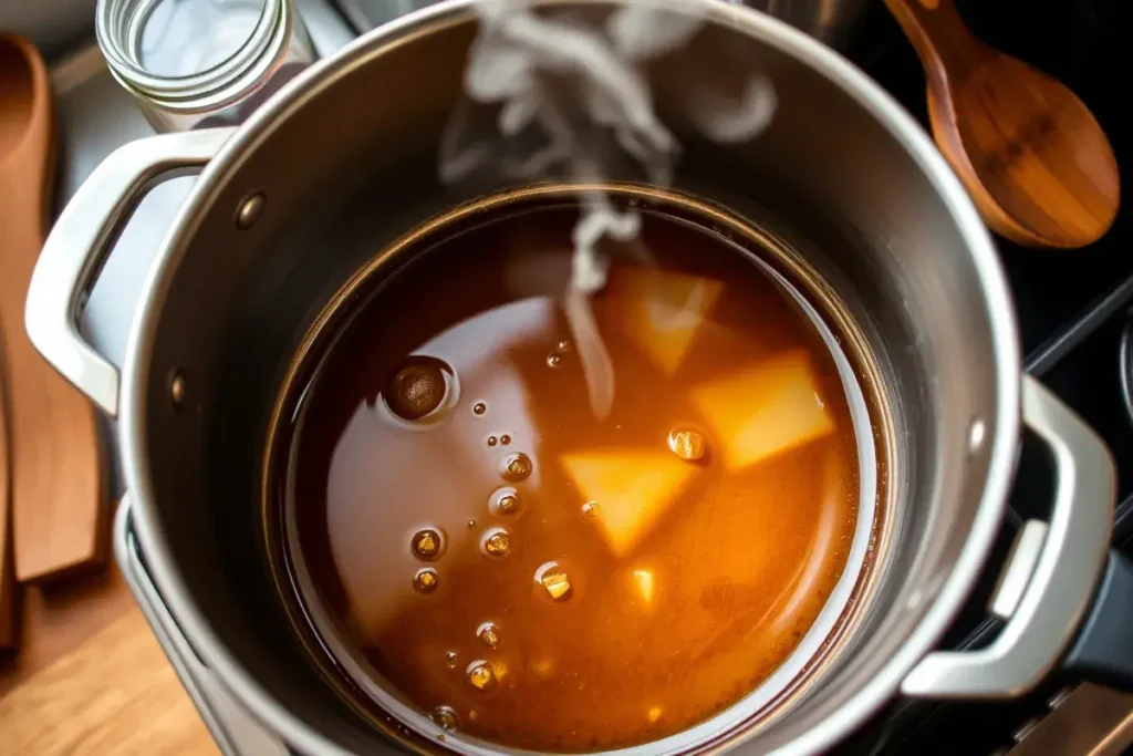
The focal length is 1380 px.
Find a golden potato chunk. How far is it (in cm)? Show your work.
Position in the image: (764, 410)
Edges: (711, 426), (817, 391)
Size in the image = sqrt((817 - 711)**2 + (426 - 391)**2) = 112 px
Physical size ~ 3.6 cm
Depth = focal length * physical size / size in the image = 1380 * 3.6 / 112 = 44.4 cm
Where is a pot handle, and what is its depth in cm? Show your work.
Position in the image: (1039, 568)
Edges: (987, 695), (1093, 432)
Size in the image = sqrt((1093 - 987)**2 + (695 - 432)**2) = 284 px
Physical size ~ 6.8 cm
Depth = focal length * physical size / size in the image = 1380 * 6.8 / 284 = 33.0 cm
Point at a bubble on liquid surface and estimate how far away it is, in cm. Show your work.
Position in the image: (421, 389)
Edges: (385, 405), (455, 373)
Size in the image = sqrt((455 - 385)**2 + (405 - 373)**2) = 77 px
Physical size ~ 2.5 cm
Depth = focal length * physical size / size in the image = 1380 * 2.5 / 77 = 44.8 cm
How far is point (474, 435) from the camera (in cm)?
44.3
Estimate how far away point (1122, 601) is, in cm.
35.4
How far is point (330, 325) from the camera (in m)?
0.466
